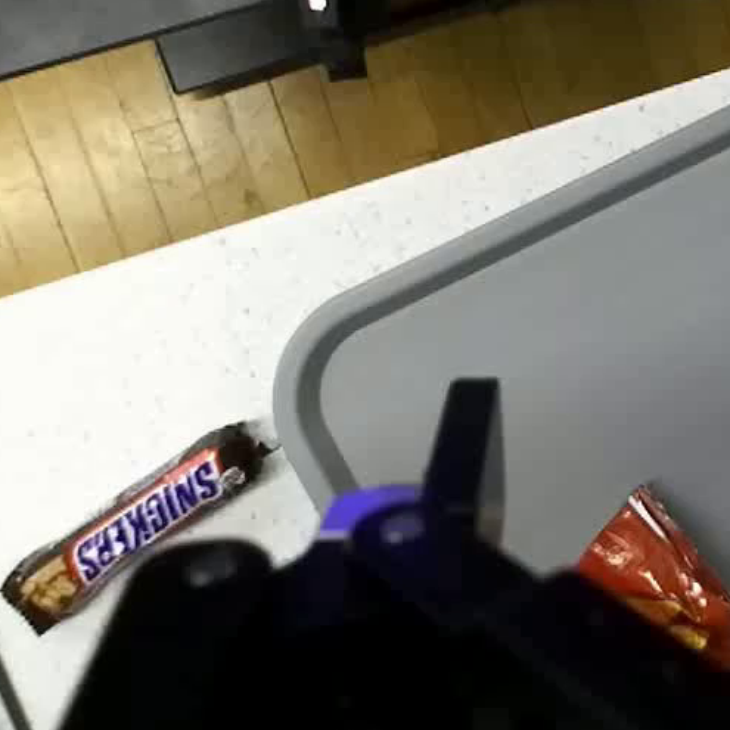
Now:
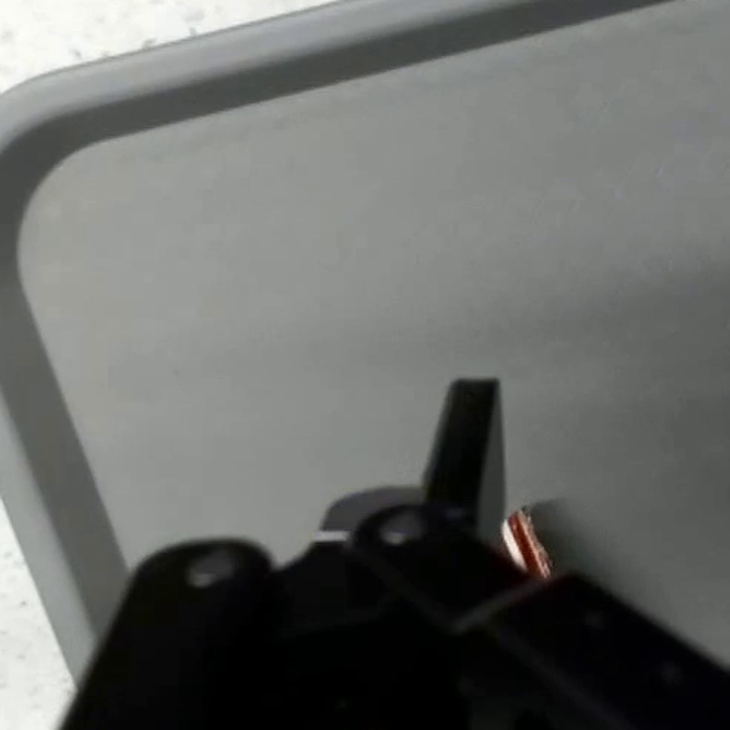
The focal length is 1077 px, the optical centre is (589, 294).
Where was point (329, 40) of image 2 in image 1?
[487, 244]
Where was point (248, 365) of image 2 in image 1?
hidden
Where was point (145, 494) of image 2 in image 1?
hidden
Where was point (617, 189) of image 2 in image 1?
[652, 289]
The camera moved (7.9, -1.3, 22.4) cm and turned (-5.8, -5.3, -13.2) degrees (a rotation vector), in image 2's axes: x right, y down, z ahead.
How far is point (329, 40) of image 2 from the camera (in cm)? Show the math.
In image 1: (487, 244)
Lens distortion: small
Corrected for the turn = (487, 244) rotated by (5.8, 5.3, 13.2) degrees = (612, 124)
Shift in x = 612 - 329 = 283 px
Pixels from centre = 612 - 589 = 23 px
Depth = (focal length * move right - pixels from centre * move ahead) / shift = (1077 * 7.9 - 23 * 22.4) / 283 = (8508.3 - 515.2) / 283 = 7993.1 / 283 = 28.2 cm
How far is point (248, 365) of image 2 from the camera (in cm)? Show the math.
In image 1: hidden, so can't triangulate
Estimated depth ~ 31.8 cm
